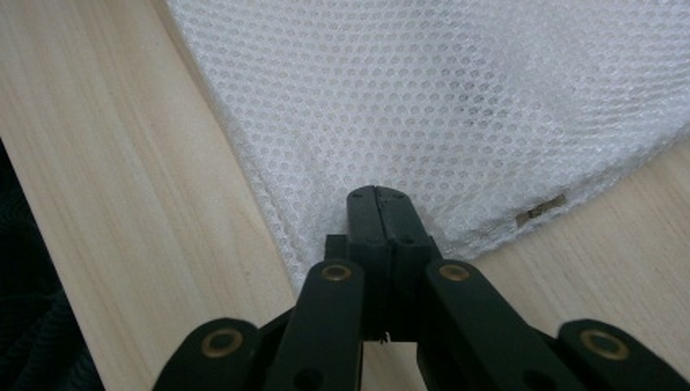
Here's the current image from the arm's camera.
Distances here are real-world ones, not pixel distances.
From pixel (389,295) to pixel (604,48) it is 4.3 inches.
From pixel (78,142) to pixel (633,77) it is 7.5 inches.
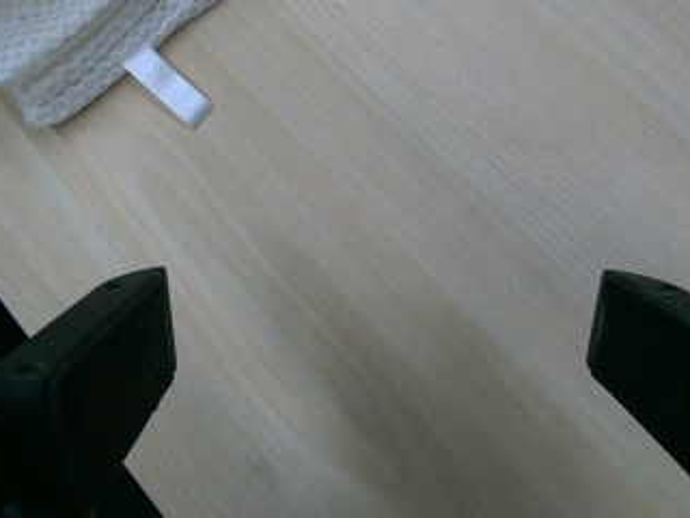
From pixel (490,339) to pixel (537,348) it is 0.5 inches.
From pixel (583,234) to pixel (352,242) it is 2.7 inches.
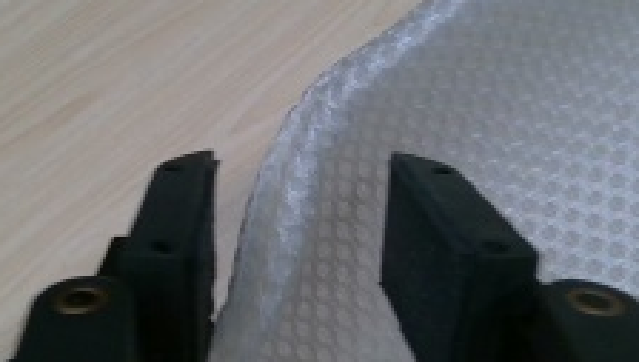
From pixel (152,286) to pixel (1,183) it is 8.0 inches.
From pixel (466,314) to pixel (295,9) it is 7.9 inches.
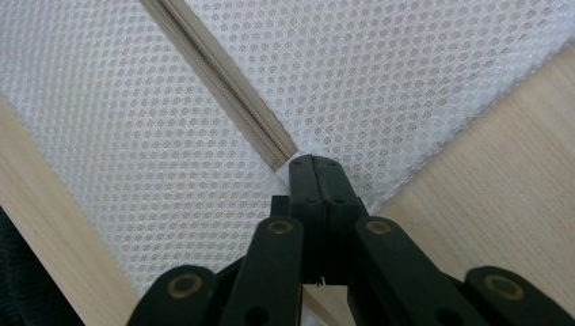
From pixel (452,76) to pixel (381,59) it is 1.0 inches.
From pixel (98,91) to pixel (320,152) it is 3.8 inches.
